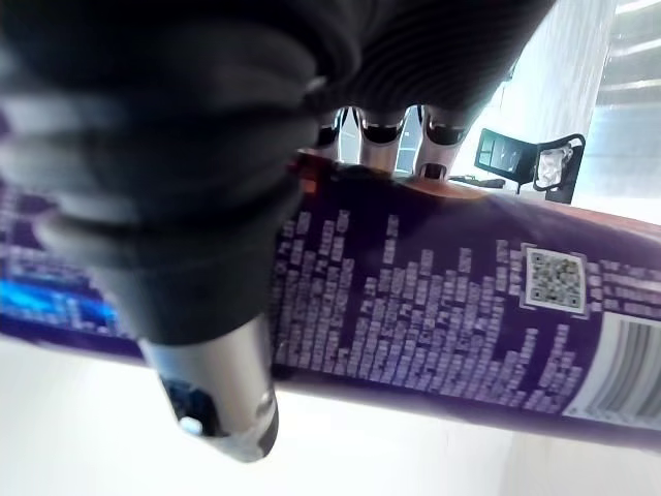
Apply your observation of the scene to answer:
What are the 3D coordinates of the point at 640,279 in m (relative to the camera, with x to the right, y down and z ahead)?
(0.089, 0.005, 0.087)

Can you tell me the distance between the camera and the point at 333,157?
0.13 m

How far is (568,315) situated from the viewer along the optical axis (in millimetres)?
84

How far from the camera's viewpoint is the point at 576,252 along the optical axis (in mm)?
90

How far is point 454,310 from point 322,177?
0.170 feet

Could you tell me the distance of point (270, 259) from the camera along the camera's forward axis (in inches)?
2.51

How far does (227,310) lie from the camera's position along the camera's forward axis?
61 millimetres

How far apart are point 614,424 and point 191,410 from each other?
0.379ft

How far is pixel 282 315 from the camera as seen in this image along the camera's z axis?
8.4 centimetres

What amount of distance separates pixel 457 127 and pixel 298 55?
7.8 centimetres

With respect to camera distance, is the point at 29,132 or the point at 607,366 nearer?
the point at 29,132

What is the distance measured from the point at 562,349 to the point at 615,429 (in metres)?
0.03

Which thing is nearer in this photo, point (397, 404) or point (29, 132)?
point (29, 132)

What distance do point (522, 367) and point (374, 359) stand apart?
4.0 centimetres

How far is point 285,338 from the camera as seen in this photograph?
0.279 feet

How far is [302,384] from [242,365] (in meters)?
0.03

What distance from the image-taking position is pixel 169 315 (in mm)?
58

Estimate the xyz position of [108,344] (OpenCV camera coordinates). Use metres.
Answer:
(-0.059, 0.023, 0.086)

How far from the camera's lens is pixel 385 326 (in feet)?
0.27

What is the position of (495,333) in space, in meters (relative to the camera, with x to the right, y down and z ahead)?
(0.046, 0.019, 0.084)

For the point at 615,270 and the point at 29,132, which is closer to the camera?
the point at 29,132
